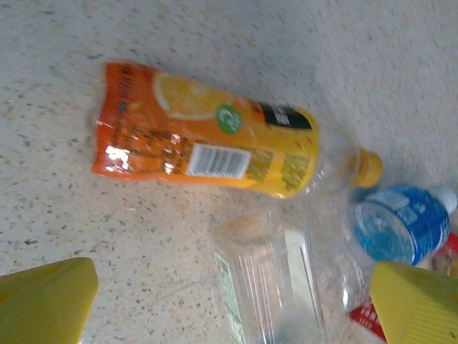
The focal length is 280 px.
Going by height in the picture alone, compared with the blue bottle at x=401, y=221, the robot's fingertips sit lower.
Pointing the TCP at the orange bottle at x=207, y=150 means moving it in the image up.
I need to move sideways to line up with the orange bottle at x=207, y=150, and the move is 0.5 inches left.
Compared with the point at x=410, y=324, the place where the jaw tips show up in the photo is higher.
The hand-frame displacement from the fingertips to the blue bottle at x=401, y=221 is 5.0 inches right, 2.2 inches down and 4.1 inches forward.
